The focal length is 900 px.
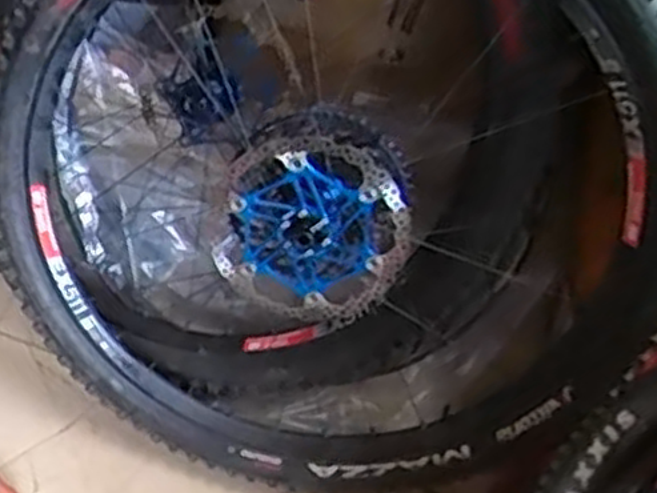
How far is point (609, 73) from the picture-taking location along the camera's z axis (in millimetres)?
849

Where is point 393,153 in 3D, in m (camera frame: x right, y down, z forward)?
(0.061, -0.092, 0.947)

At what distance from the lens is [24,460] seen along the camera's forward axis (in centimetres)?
106.2

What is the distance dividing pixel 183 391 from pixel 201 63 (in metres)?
0.391

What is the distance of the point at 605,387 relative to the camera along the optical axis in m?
1.038

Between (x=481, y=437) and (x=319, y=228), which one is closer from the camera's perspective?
(x=319, y=228)

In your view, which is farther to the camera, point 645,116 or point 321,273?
point 321,273

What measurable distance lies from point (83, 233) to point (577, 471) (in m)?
0.625

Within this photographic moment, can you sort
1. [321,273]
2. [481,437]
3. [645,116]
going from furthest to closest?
1. [481,437]
2. [321,273]
3. [645,116]

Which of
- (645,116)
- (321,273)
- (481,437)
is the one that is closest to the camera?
(645,116)

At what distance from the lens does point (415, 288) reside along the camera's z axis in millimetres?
999

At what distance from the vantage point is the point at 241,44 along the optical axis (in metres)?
1.057

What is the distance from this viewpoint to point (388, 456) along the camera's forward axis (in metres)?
1.067

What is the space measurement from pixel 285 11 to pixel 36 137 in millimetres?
351

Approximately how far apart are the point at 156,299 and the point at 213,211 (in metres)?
0.149

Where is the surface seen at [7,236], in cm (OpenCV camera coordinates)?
(-35.9, -1.2, 97.0)

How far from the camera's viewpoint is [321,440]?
1.086m

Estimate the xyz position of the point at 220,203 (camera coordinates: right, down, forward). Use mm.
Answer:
(-132, -52, 1093)

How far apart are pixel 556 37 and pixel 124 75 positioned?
506 mm

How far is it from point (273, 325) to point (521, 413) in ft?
0.981

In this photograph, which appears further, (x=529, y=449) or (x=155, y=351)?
(x=155, y=351)

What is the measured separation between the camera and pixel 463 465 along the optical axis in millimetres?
1026

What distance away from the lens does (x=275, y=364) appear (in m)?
1.070
